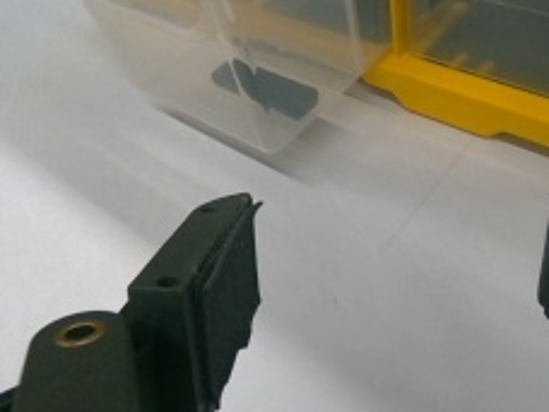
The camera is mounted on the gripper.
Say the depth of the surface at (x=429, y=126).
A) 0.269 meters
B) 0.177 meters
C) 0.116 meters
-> A
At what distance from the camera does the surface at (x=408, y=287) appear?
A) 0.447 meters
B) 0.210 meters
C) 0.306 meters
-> B
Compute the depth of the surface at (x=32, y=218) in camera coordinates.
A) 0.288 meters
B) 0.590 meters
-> A
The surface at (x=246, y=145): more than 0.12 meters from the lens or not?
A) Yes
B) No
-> A
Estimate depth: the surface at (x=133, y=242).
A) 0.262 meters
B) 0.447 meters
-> A
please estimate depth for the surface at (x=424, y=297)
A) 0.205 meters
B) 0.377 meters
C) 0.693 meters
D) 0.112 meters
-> A
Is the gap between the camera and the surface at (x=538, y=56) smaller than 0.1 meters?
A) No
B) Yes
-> A
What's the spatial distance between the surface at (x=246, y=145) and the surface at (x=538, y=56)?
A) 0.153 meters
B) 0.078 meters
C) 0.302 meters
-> A
